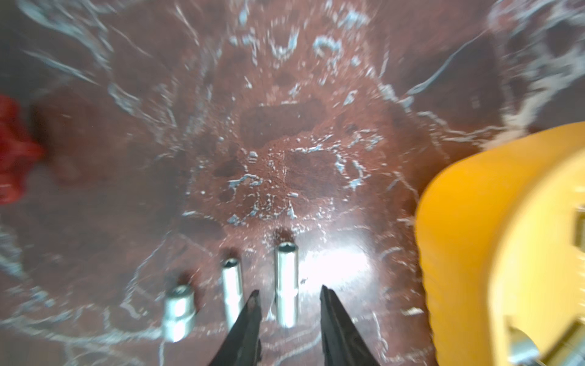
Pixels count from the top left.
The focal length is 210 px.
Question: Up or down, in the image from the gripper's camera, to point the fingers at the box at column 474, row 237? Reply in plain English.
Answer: To be aimed dead at the box at column 474, row 237, I should move in my camera view up.

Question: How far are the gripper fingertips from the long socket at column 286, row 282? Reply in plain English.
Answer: The long socket at column 286, row 282 is located 3.4 cm from the end effector's fingertips.

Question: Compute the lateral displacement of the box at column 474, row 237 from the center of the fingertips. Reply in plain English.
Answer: The TCP must translate sideways to align with the box at column 474, row 237, by 7.8 cm right.

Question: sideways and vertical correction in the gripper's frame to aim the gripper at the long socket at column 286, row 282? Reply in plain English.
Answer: The alignment correction needed for the long socket at column 286, row 282 in the gripper frame is 0.3 cm left and 2.2 cm down.

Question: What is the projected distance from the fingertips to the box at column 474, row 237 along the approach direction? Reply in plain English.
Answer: Depth-wise, along the approach, the box at column 474, row 237 lies in front of the fingers by 0.6 cm.

